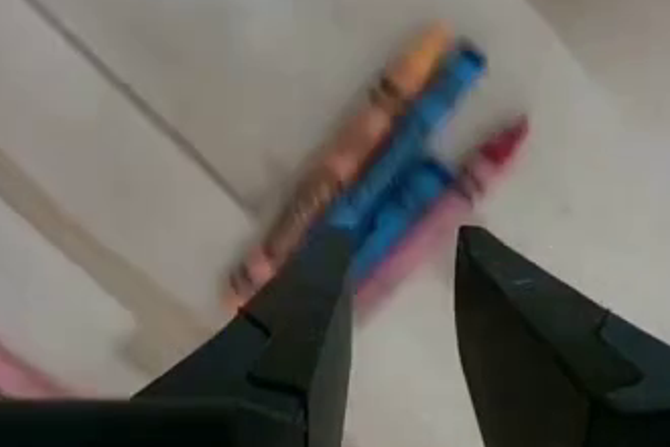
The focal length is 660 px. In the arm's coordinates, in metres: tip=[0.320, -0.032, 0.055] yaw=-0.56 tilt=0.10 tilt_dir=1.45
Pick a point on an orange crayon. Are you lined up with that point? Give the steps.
Orange crayon: at (360, 137)
Going straight down, the gripper lands at: (412, 169)
Error right in the image ≈ -0.013 m
Error up in the image ≈ 0.007 m
Image right, in the arm's axes = (cos(yaw), sin(yaw)) = (cos(-0.56), sin(-0.56)) = (0.847, -0.531)
Image up, in the arm's axes = (-sin(yaw), cos(yaw)) = (0.531, 0.847)
Move = error right × image right + error up × image up = -0.013 × (0.847, -0.531) + 0.007 × (0.531, 0.847) = (-0.007, 0.013) m
Goal = tip + move = (0.320, -0.032) + (-0.007, 0.013) = (0.313, -0.019) m
Distance to move = √((-0.007)² + 0.013²) = 0.015 m
Lined up (within 0.02 m)? 0.015 < 0.02, so yes
